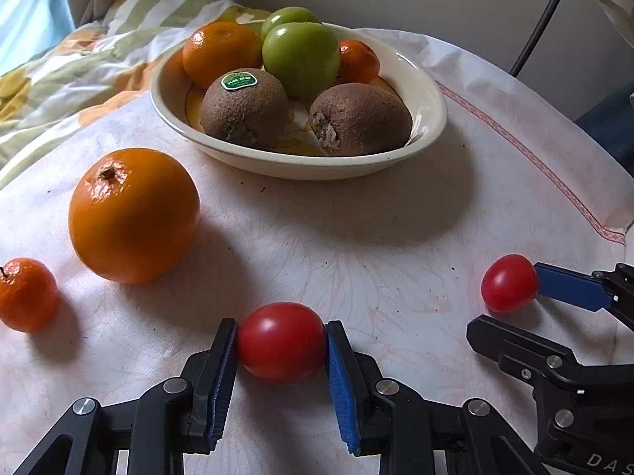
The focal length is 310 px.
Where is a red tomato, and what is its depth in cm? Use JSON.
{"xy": [282, 345], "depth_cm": 10.0}
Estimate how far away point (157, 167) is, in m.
0.113
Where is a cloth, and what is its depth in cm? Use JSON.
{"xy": [390, 252], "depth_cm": 15.1}
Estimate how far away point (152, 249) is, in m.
0.112
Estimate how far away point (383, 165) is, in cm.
14.2
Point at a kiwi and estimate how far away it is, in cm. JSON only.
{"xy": [354, 118], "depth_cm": 13.7}
